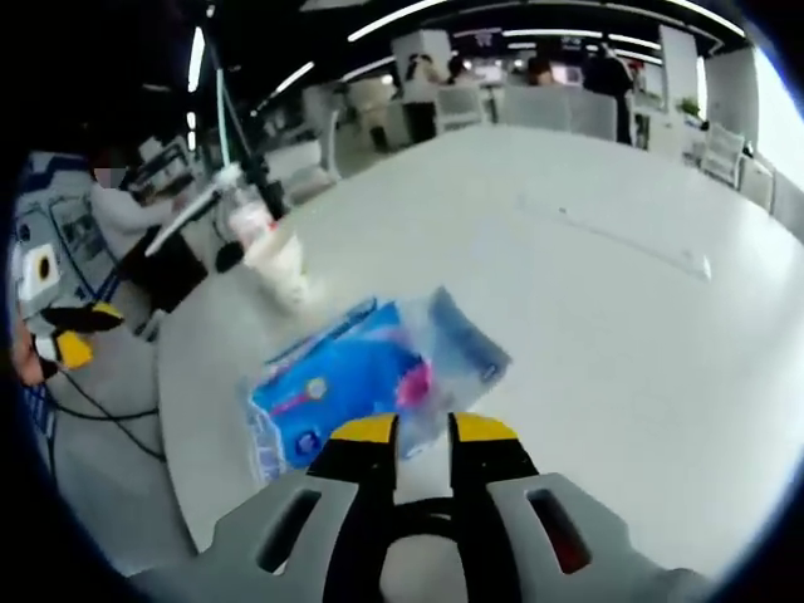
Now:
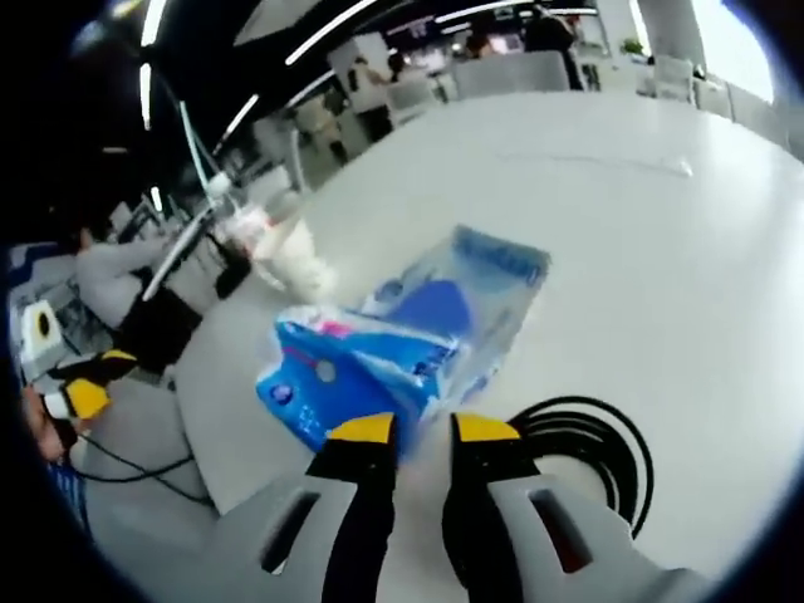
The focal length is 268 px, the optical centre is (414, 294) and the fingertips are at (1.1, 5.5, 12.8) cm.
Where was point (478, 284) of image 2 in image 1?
[436, 359]
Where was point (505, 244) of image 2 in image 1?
[473, 328]
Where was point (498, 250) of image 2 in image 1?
[464, 332]
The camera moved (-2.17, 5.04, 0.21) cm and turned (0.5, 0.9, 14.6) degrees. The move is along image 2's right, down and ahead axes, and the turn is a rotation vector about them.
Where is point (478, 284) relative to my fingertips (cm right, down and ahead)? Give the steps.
In image 1: (436, 359)
Lens distortion: small
Corrected for the turn = (436, 359) rotated by (-0.5, -0.9, -14.6) degrees = (448, 354)
Shift in y = 354 - 284 = 70 px
Pixels from centre = 354 - 294 = 60 px
Depth = (focal length * move down - pixels from centre * move ahead) / shift = (268 * 5.04 - 60 * 0.21) / 70 = (1350.72 - 12.6) / 70 = 1338.12 / 70 = 19.1 cm
Right of the camera = (x - centre x) * depth / focal length = (478 - 414) * 19.1 / 268 = 4.6 cm
Down from the camera = (y - centre y) * depth / focal length = (284 - 294) * 19.1 / 268 = -0.7 cm
Offset = (right, down, depth) - fingertips = (4.6, -0.7, 19.1) - (1.1, 5.5, 12.8) = (3.5, -6.2, 6.3) cm
Would the fingertips close on that exact spot? no
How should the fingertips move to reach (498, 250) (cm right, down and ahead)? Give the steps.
In image 1: (464, 332)
Lens distortion: small
Corrected for the turn = (464, 332) rotated by (-0.5, -0.9, -14.6) degrees = (468, 321)
Shift in y = 321 - 250 = 71 px
Pixels from centre = 321 - 294 = 27 px
Depth = (focal length * move down - pixels from centre * move ahead) / shift = (268 * 5.04 - 27 * 0.21) / 71 = (1350.72 - 5.67) / 71 = 1345.05 / 71 = 18.9 cm
Right of the camera: about 6.1 cm
Down from the camera: about -3.3 cm
Offset = (right, down, depth) - fingertips = (6.1, -3.3, 18.9) - (1.1, 5.5, 12.8) = (5.0, -8.8, 6.1) cm
Would the fingertips close on that exact spot? no
